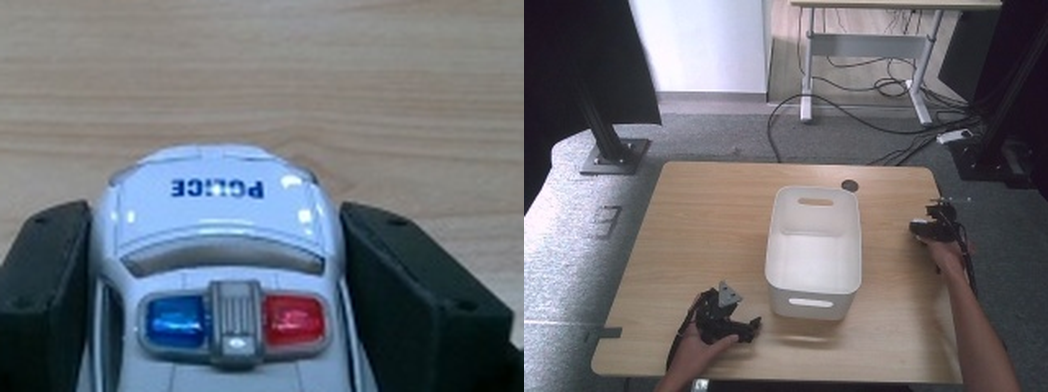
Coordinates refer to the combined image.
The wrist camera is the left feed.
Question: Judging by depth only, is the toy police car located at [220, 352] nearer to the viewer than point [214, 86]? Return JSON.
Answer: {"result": true}

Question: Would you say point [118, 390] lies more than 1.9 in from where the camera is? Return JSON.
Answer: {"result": true}

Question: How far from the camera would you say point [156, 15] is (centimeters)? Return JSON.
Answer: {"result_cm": 16.2}

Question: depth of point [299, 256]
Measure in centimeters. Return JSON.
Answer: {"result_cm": 8.5}

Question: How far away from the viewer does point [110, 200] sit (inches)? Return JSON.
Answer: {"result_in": 3.4}

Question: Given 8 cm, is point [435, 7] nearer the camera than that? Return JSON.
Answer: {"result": false}

